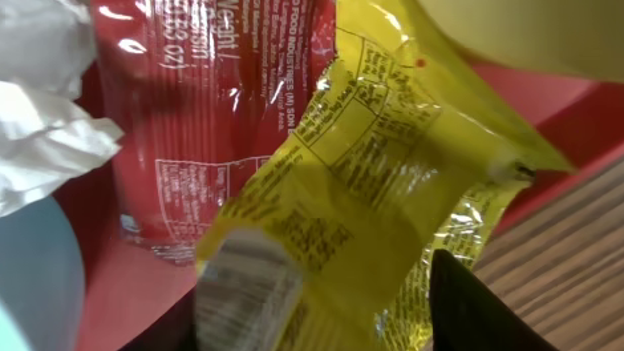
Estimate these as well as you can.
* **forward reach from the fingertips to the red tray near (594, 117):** 4.8 cm.
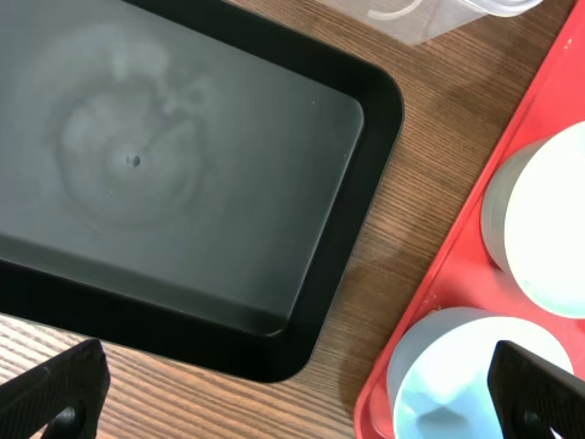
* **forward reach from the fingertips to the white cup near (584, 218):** 17.6 cm.
